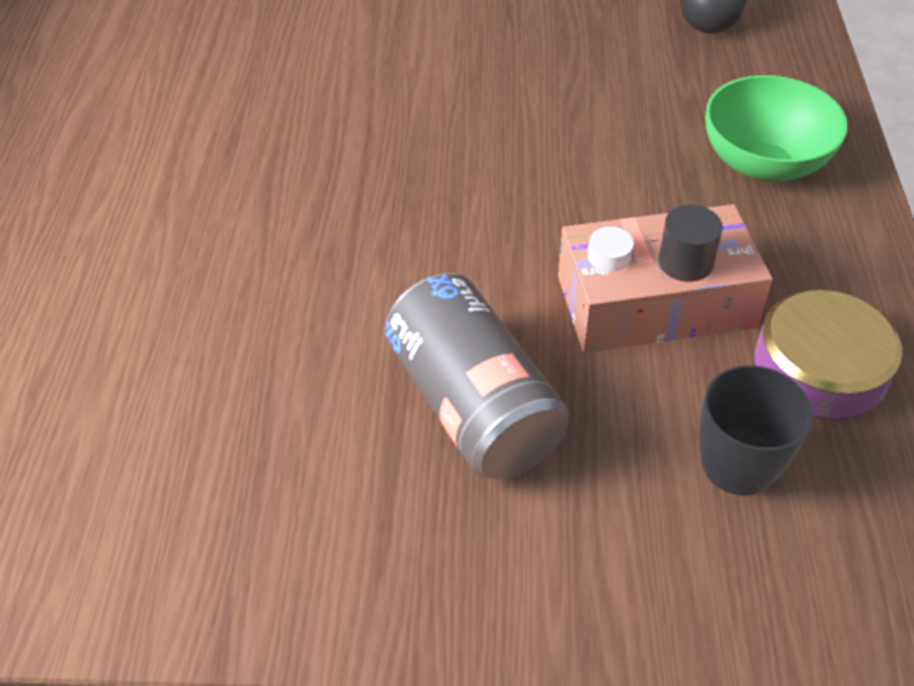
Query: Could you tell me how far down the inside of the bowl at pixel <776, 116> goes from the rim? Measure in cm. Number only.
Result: 4.2
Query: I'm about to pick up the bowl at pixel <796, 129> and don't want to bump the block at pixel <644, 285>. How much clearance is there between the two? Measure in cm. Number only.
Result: 6.0
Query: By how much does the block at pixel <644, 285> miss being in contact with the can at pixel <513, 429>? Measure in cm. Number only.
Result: 5.2
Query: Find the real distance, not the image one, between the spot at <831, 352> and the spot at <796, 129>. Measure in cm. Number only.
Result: 24.8
